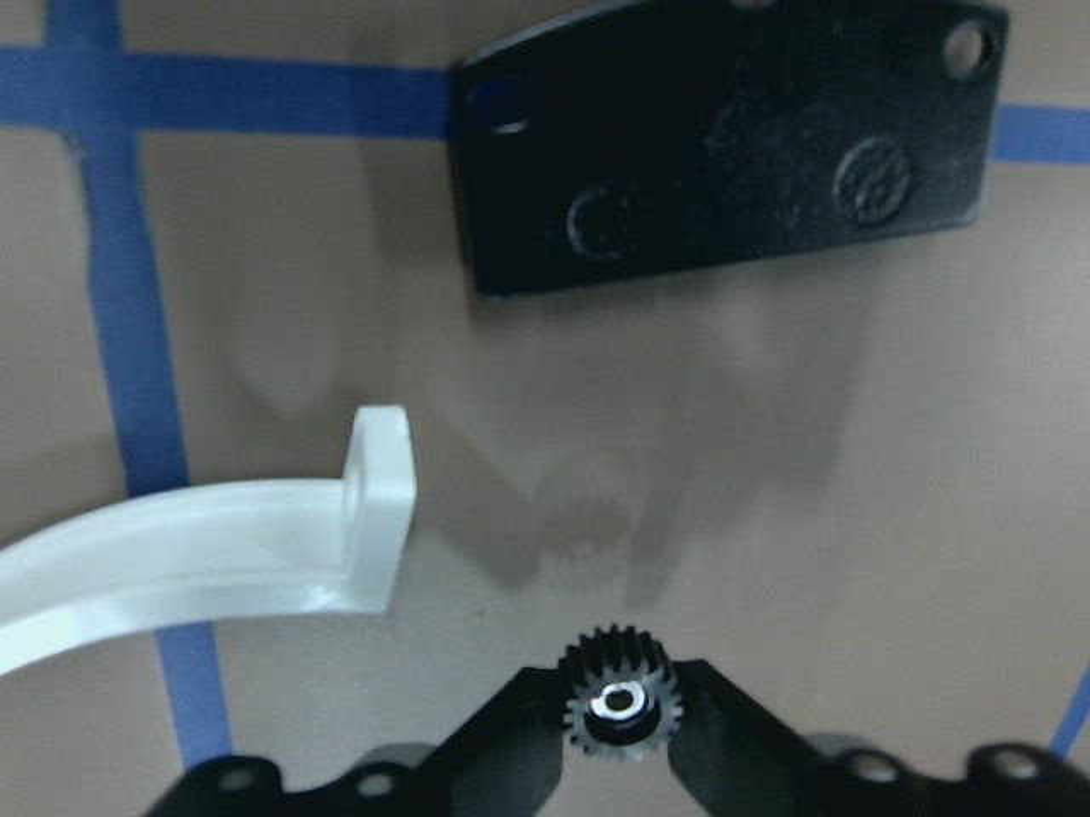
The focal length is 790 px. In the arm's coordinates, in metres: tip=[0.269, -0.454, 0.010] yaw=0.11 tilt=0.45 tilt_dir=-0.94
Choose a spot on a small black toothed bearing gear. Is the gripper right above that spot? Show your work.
Small black toothed bearing gear: at (622, 708)
Going straight down, the gripper lands at: (587, 635)
Offset right in the picture: about -0.003 m
Offset up in the picture: about 0.012 m (measured parallel to the ground, though from here the point appears below the landing spot)
Picture right, in the arm's axes = (cos(yaw), sin(yaw)) = (cos(0.11), sin(0.11)) = (0.994, 0.110)
Picture up, in the arm's axes = (-sin(yaw), cos(yaw)) = (-0.110, 0.994)
Move = offset right * picture right + offset up * picture up = -0.003 * (0.994, 0.110) + 0.012 * (-0.110, 0.994) = (-0.004, 0.012) m
Goal = tip + move = (0.269, -0.454) + (-0.004, 0.012) = (0.265, -0.442) m
Length of the move = sqrt((-0.004)^2 + 0.012^2) = 0.013 m
Lined up (within 0.02 m)? 0.013 < 0.02, so yes
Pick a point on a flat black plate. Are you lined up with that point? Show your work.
Flat black plate: at (724, 143)
Going straight down, the gripper lands at: (587, 635)
Offset right in the picture: about 0.018 m
Offset up in the picture: about 0.107 m
Picture right, in the arm's axes = (cos(yaw), sin(yaw)) = (cos(0.11), sin(0.11)) = (0.994, 0.110)
Picture up, in the arm's axes = (-sin(yaw), cos(yaw)) = (-0.110, 0.994)
Move = offset right * picture right + offset up * picture up = 0.018 * (0.994, 0.110) + 0.107 * (-0.110, 0.994) = (0.006, 0.108) m
Goal = tip + move = (0.269, -0.454) + (0.006, 0.108) = (0.275, -0.346) m
Length of the move = sqrt(0.006^2 + 0.108^2) = 0.108 m
Lined up (within 0.02 m)? 0.108 >= 0.02, so no
